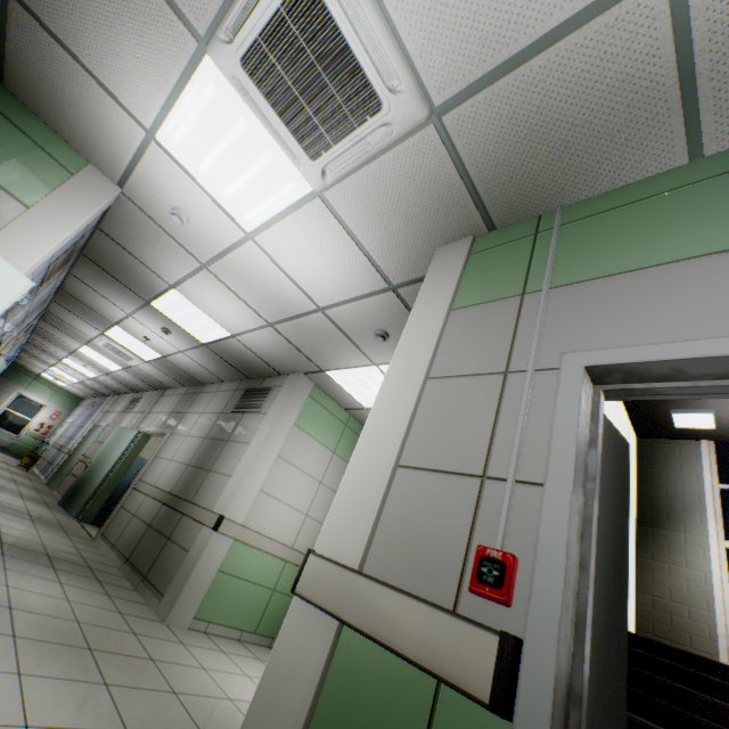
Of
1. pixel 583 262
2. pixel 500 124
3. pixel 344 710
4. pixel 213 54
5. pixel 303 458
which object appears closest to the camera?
pixel 344 710

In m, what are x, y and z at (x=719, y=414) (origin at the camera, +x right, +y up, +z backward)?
(5.38, -0.75, -5.52)

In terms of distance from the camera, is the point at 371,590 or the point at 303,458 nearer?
the point at 371,590

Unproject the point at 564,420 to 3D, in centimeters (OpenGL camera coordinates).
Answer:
(73, -21, -133)

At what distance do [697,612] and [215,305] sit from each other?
776 cm

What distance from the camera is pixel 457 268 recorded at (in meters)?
2.36

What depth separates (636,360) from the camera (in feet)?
4.27

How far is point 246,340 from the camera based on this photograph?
523cm

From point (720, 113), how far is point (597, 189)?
0.51 meters

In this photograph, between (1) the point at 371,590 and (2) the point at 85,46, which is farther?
(2) the point at 85,46

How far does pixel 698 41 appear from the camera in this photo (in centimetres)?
143

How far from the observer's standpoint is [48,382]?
16688mm

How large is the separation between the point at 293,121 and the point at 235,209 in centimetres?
113

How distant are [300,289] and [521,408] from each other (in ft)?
9.19

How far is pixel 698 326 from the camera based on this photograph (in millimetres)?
1269

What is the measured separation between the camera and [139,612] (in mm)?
3881

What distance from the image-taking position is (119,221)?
3.96m

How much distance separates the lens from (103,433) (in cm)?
1086

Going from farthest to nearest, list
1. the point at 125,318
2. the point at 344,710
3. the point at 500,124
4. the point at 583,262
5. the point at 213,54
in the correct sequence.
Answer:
the point at 125,318 → the point at 213,54 → the point at 500,124 → the point at 583,262 → the point at 344,710

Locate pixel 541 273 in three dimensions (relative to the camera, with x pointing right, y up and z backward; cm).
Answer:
(92, 47, -190)

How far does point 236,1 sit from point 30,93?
2318mm

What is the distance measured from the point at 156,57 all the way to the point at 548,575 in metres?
3.39

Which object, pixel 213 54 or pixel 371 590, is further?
pixel 213 54
